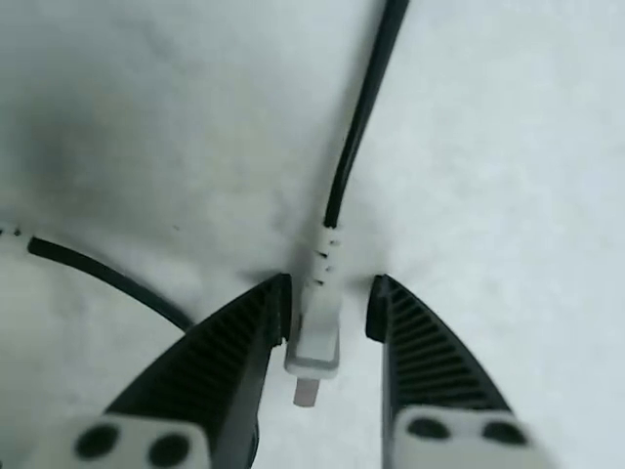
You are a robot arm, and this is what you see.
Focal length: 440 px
Work out which of the spot at [67, 17] and the spot at [62, 316] is closer to the camera. -> The spot at [67, 17].
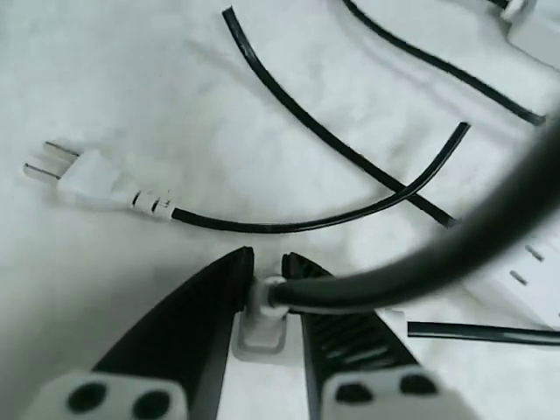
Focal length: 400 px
Work out which of the spot at [267, 337] and the spot at [402, 208] is closer to the camera. -> The spot at [267, 337].
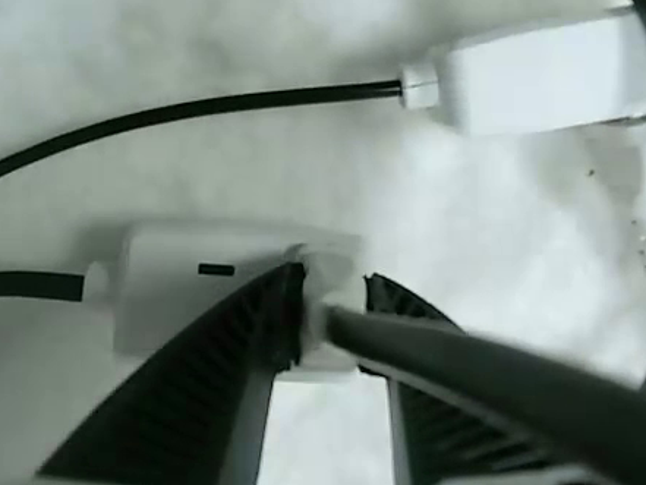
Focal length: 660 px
Work out which of the spot at [544, 139] and the spot at [535, 471] is closer to the camera. -> The spot at [535, 471].
